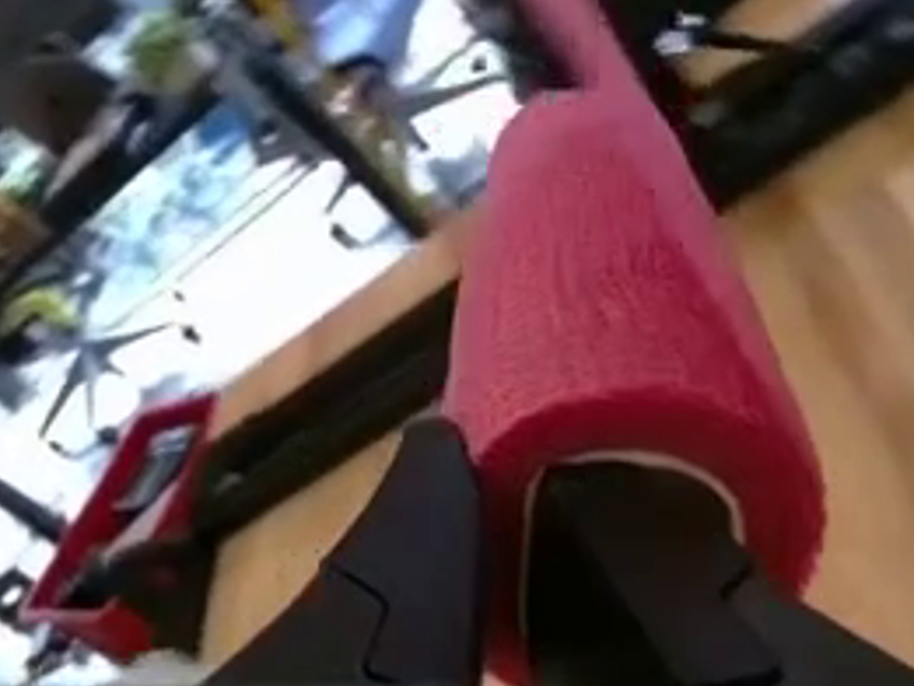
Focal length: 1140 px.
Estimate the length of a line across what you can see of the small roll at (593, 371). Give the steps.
Actual size: about 3.0 cm
Endpoints: (458, 420), (755, 314)
Size in the image = sqrt((755 - 458)^2 + (420 - 314)^2) = 315 px
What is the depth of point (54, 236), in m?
2.24
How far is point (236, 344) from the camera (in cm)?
339.0
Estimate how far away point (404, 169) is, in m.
2.62
